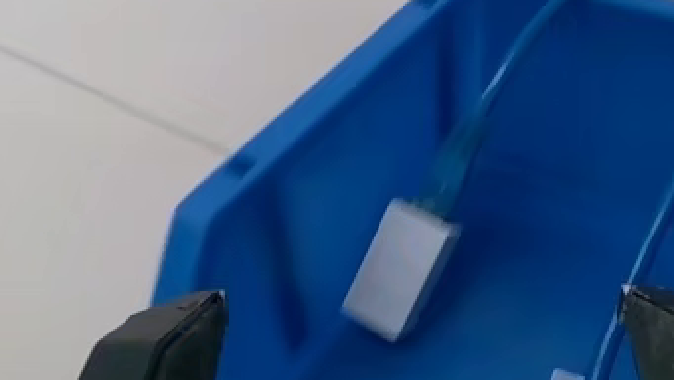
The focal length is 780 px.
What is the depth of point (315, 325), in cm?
22.5
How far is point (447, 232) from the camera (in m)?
0.223
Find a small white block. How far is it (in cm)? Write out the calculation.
Position in the image: (410, 248)
Endpoints: (371, 330), (427, 212)
Size in pixels = √((427 - 371)² + (330 - 212)²) = 131 px
Actual size ≈ 3.8 cm
Depth = focal length · actual size / size in pixels = 780 · 3.8 / 131 = 22.6 cm
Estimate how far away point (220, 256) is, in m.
0.179
